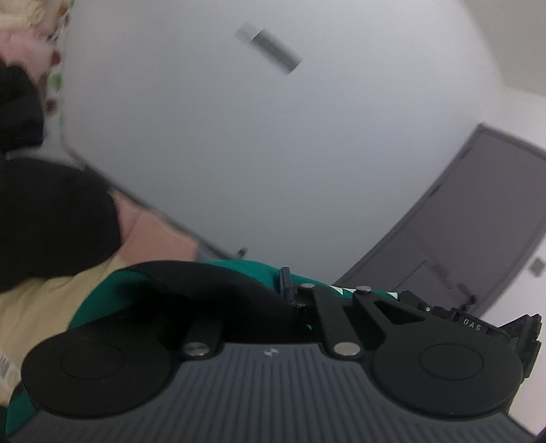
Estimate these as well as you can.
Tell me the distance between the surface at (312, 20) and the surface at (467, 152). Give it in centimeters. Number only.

145

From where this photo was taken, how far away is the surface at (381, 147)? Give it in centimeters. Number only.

135

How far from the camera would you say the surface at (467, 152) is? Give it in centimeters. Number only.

149

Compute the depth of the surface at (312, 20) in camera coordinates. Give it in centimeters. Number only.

97

